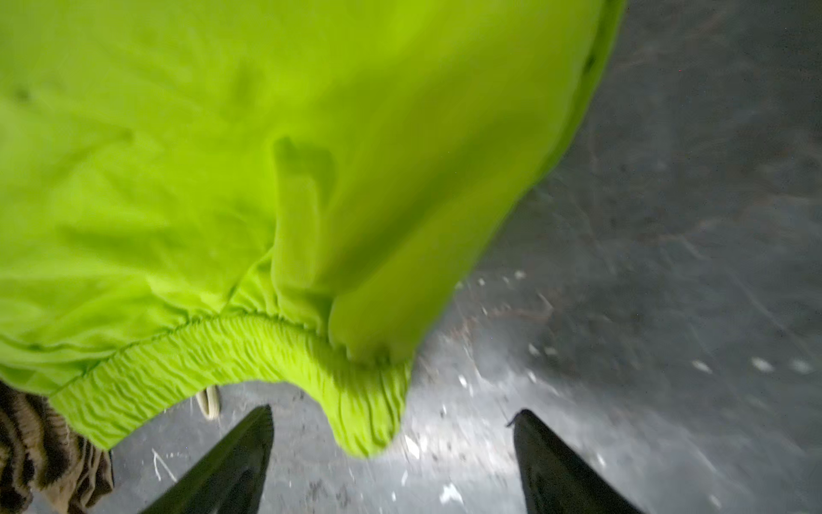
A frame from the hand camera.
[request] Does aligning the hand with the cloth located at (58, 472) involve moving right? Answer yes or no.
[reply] no
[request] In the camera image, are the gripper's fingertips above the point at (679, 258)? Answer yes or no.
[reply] No.
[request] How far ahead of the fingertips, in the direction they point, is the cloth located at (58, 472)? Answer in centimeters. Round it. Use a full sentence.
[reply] In the gripper's forward direction, the gap from the tips to the cloth located at (58, 472) measures 9 cm.
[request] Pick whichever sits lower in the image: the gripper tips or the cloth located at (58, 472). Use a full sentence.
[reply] The cloth located at (58, 472) is lower in the image.
